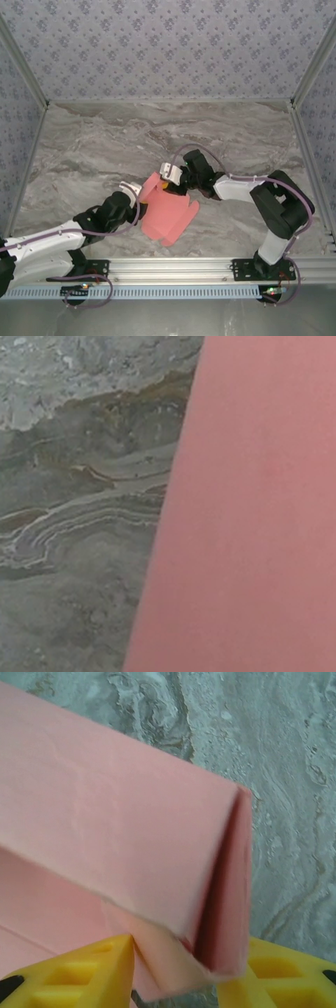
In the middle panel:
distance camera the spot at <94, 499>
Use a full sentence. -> The camera sees the spot at <94, 499> at a depth of 190 millimeters.
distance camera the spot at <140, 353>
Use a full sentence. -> The camera sees the spot at <140, 353> at a depth of 216 millimeters.
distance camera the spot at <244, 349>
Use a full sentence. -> The camera sees the spot at <244, 349> at a depth of 74 millimeters.
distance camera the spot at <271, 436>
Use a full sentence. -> The camera sees the spot at <271, 436> at a depth of 67 millimeters.
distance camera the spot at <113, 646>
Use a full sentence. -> The camera sees the spot at <113, 646> at a depth of 169 millimeters.
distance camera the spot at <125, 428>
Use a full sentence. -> The camera sees the spot at <125, 428> at a depth of 202 millimeters.
